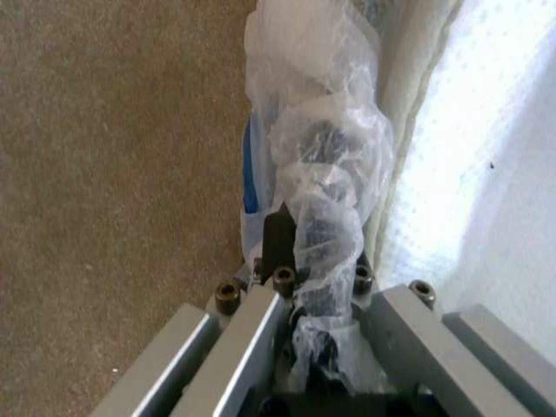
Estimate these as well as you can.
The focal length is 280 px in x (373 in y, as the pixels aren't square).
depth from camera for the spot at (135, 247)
Approximately 345mm.
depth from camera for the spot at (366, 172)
Approximately 112mm.
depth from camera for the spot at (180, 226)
Approximately 356mm.
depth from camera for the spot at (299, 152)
Approximately 115mm.
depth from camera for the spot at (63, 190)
Approximately 340mm.
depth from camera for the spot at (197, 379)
Approximately 68mm.
